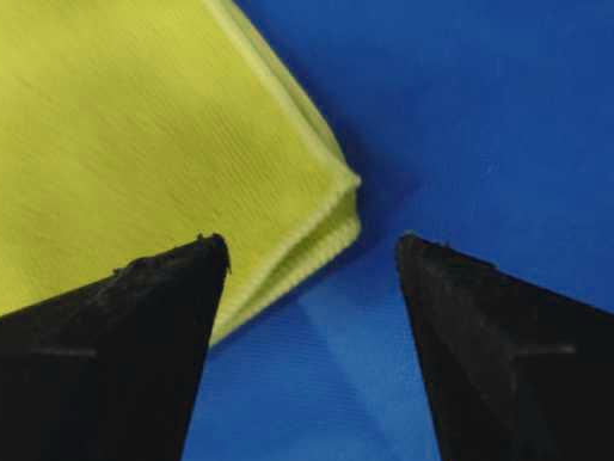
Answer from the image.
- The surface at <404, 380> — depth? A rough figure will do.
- 246 millimetres
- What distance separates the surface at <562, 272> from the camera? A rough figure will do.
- 252 millimetres
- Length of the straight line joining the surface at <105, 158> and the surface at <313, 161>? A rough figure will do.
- 70 millimetres
